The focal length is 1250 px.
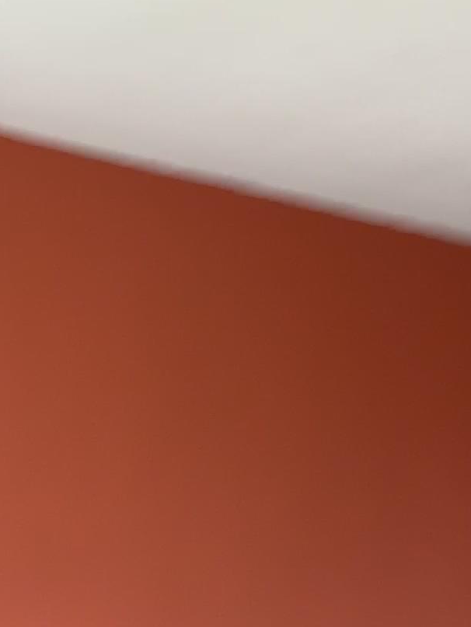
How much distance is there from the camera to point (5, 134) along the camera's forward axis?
2.21m

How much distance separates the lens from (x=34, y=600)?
2138 millimetres

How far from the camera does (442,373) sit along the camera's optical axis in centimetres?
277

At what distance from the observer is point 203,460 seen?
2.38m

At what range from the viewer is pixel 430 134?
85.5 inches

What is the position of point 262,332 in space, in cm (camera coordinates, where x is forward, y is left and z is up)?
(249, -5, -4)

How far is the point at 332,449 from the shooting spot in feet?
8.41

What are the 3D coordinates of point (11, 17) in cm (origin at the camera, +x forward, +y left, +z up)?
(175, 31, 40)

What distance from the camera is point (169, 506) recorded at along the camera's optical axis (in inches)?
91.3

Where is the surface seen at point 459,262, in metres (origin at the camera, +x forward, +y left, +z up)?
(2.83, -0.50, 0.11)

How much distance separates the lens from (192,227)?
243 centimetres

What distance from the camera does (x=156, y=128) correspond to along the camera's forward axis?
219 centimetres
